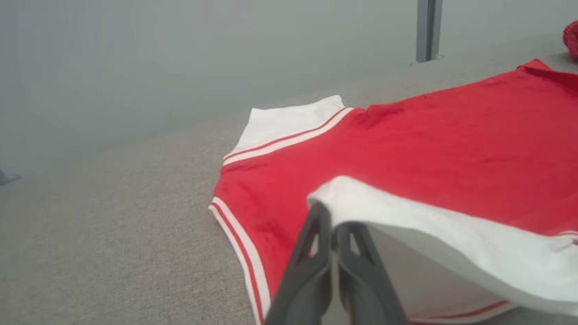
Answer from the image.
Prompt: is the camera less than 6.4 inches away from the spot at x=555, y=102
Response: No.

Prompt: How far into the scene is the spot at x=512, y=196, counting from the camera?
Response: 9.6 inches.

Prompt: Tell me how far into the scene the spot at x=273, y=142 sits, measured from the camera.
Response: 14.7 inches.

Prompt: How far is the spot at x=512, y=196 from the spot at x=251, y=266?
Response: 8.2 inches.

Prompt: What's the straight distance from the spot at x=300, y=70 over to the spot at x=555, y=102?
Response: 21.2 inches.

